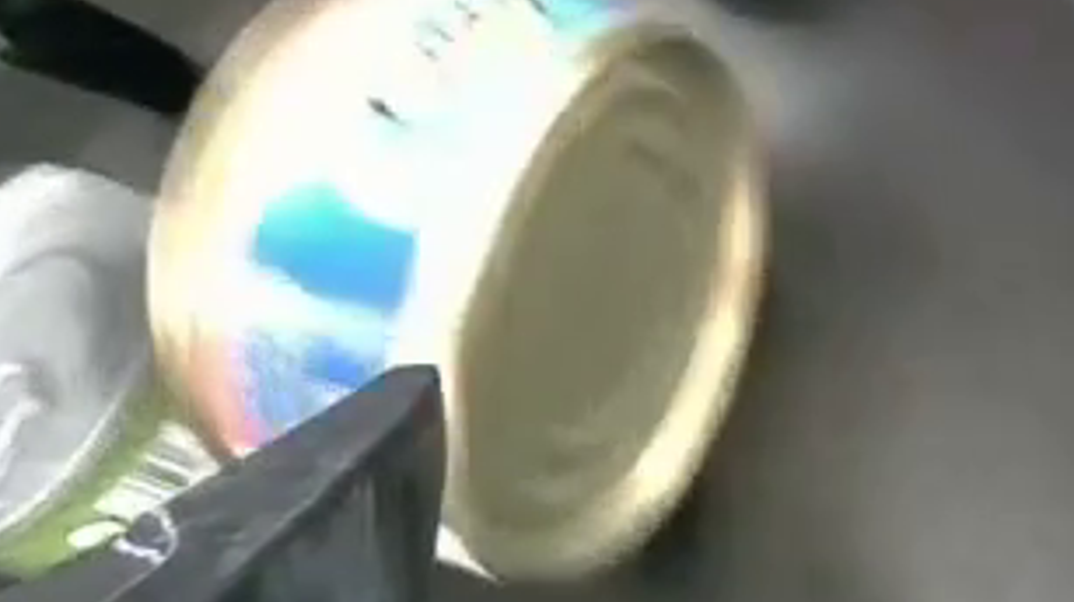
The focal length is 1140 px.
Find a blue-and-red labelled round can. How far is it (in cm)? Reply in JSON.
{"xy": [463, 190], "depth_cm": 13.5}
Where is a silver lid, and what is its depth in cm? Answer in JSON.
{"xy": [5, 355], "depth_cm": 22.7}
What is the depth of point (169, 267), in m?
0.147
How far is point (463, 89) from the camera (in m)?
0.141
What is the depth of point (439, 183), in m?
0.136
